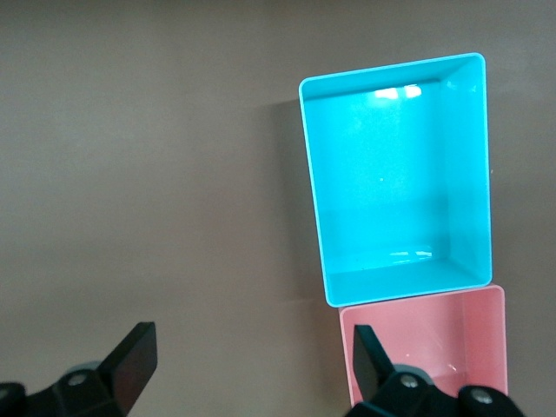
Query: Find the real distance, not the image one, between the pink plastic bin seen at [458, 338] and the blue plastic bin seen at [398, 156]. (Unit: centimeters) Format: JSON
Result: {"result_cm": 34.5}
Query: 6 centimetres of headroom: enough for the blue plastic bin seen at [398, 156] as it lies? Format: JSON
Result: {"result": false}
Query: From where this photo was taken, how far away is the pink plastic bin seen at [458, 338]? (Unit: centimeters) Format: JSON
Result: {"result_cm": 59.8}
